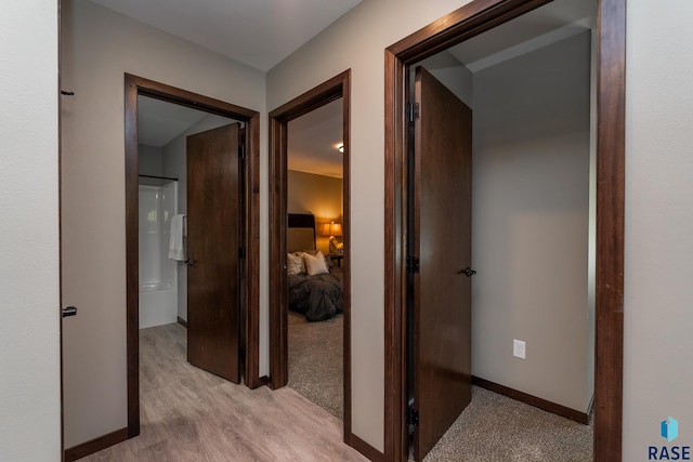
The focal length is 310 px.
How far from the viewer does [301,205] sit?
630 cm

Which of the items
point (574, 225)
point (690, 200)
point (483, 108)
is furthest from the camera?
point (483, 108)

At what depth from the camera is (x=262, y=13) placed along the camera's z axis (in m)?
1.77

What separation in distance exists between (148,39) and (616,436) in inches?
114

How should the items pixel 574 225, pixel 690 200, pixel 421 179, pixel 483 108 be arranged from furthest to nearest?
pixel 483 108
pixel 574 225
pixel 421 179
pixel 690 200

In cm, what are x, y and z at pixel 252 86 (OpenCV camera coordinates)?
(-73, -113, 238)

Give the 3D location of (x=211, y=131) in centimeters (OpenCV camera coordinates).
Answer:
(-116, -86, 264)

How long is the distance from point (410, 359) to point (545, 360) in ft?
3.79

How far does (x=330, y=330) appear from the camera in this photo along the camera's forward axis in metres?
3.76

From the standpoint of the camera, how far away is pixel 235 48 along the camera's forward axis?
2125 millimetres

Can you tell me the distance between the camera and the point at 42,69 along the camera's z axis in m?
0.76

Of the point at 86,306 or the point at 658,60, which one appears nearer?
the point at 658,60

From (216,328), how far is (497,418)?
7.31 ft

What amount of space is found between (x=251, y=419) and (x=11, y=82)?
6.68 ft

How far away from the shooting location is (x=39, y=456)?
2.46 ft

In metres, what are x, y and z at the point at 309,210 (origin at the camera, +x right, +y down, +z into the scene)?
(-0.78, -0.43, 6.44)

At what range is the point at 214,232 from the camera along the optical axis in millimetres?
2635

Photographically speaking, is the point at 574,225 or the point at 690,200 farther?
the point at 574,225

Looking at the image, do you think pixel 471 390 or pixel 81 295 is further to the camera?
pixel 471 390

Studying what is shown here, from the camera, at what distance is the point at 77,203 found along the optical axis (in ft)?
5.39

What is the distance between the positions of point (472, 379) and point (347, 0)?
9.15ft

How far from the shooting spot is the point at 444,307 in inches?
71.1

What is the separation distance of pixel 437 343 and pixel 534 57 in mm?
2080
